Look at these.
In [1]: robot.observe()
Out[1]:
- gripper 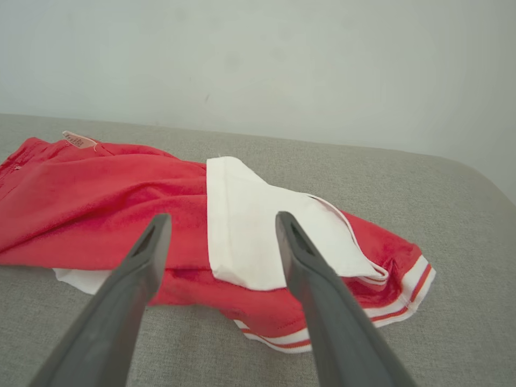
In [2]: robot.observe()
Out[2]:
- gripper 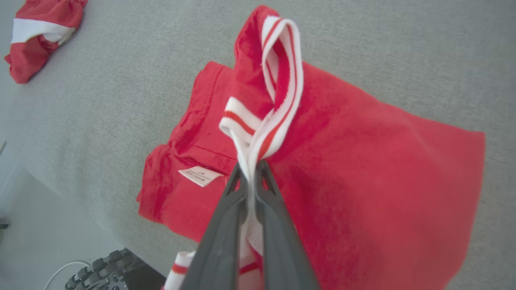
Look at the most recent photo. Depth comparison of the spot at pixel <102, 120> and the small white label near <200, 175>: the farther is the spot at pixel <102, 120>.
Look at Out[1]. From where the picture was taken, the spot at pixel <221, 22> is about 0.471 m away.
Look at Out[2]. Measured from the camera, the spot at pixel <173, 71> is 0.229 m away.
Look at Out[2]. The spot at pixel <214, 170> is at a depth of 0.181 m.
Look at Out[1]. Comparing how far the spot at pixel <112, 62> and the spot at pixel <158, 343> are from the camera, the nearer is the spot at pixel <158, 343>.
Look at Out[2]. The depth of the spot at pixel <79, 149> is 0.263 m.
